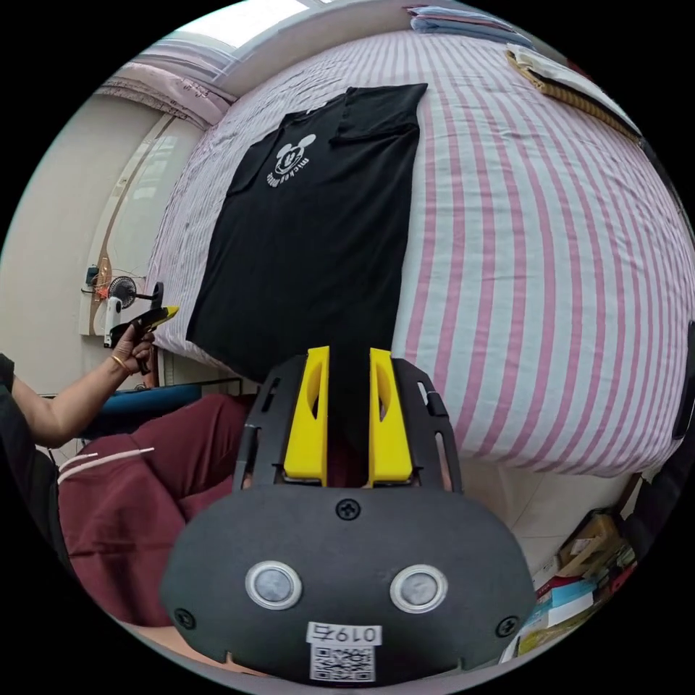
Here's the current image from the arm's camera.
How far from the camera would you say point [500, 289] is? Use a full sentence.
Relative to the camera, point [500, 289] sits at a depth of 20.5cm.
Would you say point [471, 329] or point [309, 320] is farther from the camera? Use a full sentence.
Out of point [471, 329] and point [309, 320], the one further from the camera is point [309, 320].
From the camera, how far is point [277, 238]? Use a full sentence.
The camera sees point [277, 238] at a depth of 38.7cm.
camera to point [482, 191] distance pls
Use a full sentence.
From the lens, point [482, 191] is about 20.2cm away.
